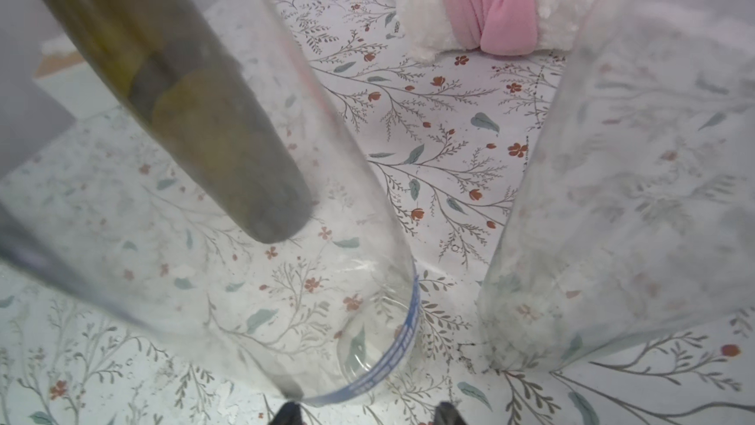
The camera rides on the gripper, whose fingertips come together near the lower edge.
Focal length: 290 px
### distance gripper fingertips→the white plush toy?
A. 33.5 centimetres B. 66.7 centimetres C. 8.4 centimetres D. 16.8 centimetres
A.

